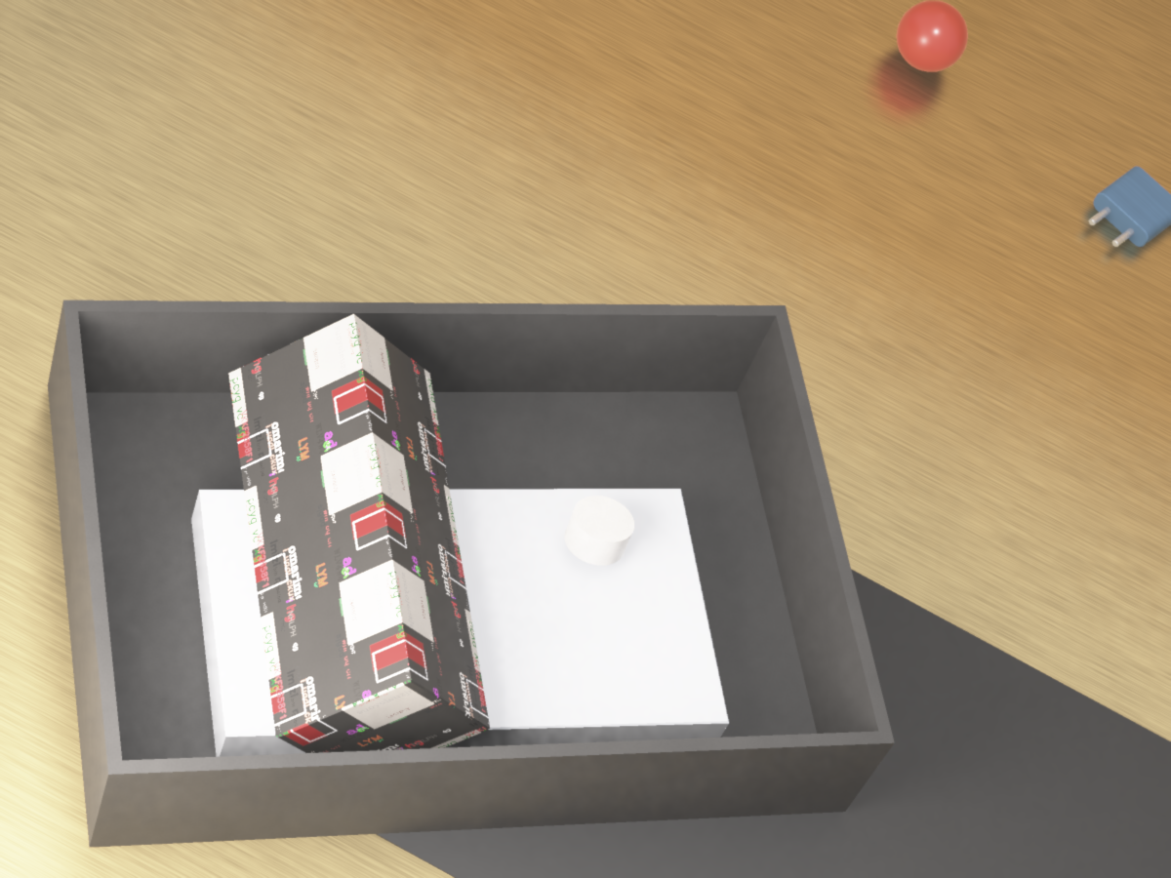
Input: From where this photo was taken, how far away is the ball @ (932,35)? Give it in m. Number only.
Output: 1.77
Input: How far does the camera sit from the box @ (355,547)? Give it in m. Number only.
Output: 1.41
Input: What depth does the camera see the spot at (506,72) at? Give it in m. Number only.
Output: 1.72
Input: the spot at (745,162) further than 0.71 meters from cam
Output: Yes
Input: Camera-to-plug @ (1134,207) range? Give it in m. Number only.
Output: 1.77
Input: Is the spot at (112,845) nearer than 3 meters to the camera or not?
Output: Yes
